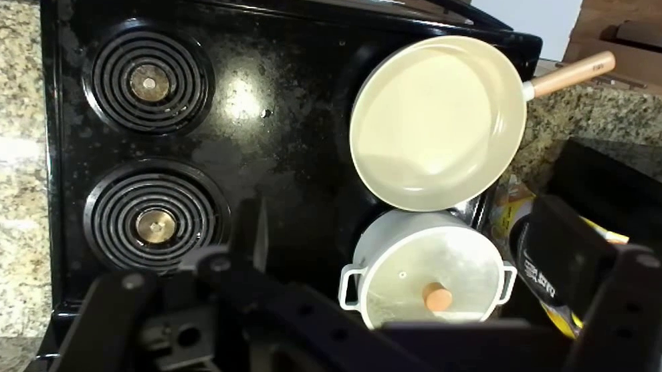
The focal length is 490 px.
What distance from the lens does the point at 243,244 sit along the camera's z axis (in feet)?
0.42

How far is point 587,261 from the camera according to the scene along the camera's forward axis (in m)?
0.13

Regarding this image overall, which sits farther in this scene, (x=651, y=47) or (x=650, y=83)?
(x=651, y=47)

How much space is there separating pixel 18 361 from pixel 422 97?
843 millimetres

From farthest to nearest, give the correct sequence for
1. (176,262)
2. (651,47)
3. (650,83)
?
(651,47) → (650,83) → (176,262)

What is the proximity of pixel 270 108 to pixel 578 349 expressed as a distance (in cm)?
72.6

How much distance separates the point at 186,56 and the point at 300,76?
0.18 meters

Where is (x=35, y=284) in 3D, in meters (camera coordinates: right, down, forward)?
(-0.533, 0.178, 0.867)

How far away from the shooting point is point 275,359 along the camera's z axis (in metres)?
0.10

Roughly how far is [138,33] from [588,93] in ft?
2.70

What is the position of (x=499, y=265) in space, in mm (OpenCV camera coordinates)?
(290, 137, 867)

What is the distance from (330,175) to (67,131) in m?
0.42

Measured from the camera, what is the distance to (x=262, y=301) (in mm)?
96

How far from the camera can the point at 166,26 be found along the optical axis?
0.69 meters

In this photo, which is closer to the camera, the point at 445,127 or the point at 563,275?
the point at 563,275

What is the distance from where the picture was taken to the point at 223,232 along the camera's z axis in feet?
2.80

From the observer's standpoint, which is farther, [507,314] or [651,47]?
[651,47]

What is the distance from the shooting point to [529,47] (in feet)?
2.74

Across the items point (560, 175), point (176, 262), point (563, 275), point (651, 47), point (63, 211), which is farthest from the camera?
point (651, 47)

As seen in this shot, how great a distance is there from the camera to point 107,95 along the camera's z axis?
2.320 ft

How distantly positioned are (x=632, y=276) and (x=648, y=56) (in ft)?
7.04

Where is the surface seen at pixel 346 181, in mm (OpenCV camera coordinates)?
(26, -9, 866)

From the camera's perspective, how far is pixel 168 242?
0.84 m
